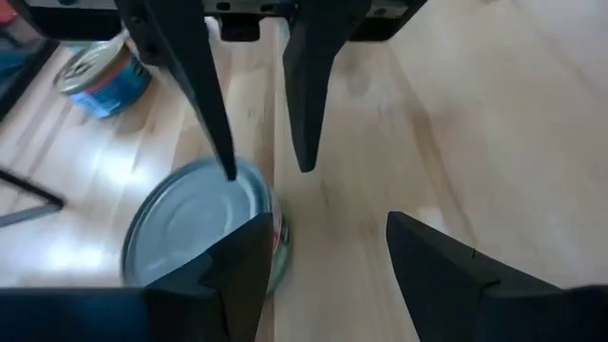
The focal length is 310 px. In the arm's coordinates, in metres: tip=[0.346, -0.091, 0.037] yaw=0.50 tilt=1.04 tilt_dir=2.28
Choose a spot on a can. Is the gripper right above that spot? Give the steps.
Can: pixel (102, 77)
Going straight down, the gripper lands at: (363, 273)
Gap right in the picture ~ -0.216 m
Gap up in the picture ~ 0.195 m
Picture right, in the arm's axes = (cos(yaw), sin(yaw)) = (cos(0.50), sin(0.50)) = (0.878, 0.479)
Picture up, in the arm's axes = (-sin(yaw), cos(yaw)) = (-0.479, 0.878)
Move = gap right * picture right + gap up * picture up = -0.216 * (0.878, 0.479) + 0.195 * (-0.479, 0.878) = (-0.283, 0.068) m
Goal = tip + move = (0.346, -0.091) + (-0.283, 0.068) = (0.063, -0.023) m
Distance to move = sqrt((-0.283)**2 + 0.068**2) = 0.291 m
Lined up (within 0.02 m)? 0.291 >= 0.02, so no
